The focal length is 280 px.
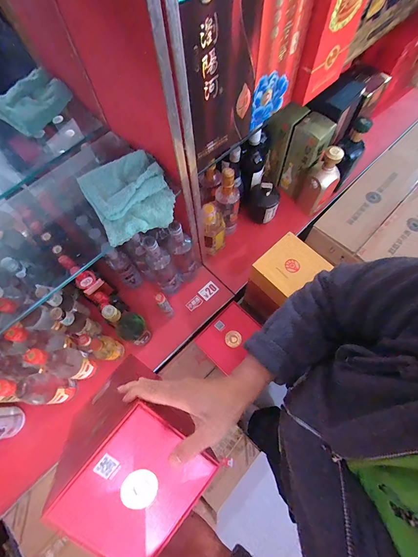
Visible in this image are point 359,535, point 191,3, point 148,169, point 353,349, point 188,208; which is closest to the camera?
point 359,535

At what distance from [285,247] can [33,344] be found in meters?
0.651

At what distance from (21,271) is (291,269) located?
651mm

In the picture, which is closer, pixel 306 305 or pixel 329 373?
pixel 329 373

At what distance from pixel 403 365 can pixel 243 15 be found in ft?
1.614

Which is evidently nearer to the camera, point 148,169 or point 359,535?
point 359,535

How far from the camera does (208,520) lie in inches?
36.44

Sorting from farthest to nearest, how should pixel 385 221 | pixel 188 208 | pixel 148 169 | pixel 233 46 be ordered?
pixel 385 221, pixel 188 208, pixel 148 169, pixel 233 46

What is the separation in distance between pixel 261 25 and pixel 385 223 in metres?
0.723

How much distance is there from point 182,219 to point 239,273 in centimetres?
34.8

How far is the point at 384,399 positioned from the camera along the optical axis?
8.45 inches

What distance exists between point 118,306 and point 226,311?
0.305 meters

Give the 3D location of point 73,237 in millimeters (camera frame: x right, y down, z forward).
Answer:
(-416, -125, 858)

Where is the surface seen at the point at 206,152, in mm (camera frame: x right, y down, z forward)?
(-5, -249, 552)

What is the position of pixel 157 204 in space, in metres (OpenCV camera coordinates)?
(-0.098, -0.142, 0.533)

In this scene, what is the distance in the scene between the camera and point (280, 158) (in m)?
0.924

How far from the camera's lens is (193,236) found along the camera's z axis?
29.20 inches

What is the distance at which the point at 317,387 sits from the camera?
31.6 centimetres

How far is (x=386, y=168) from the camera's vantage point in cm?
103.5

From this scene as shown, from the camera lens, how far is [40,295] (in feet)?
2.283

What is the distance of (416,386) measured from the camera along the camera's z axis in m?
0.196

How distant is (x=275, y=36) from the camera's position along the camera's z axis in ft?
1.582

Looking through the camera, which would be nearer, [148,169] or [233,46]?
[233,46]
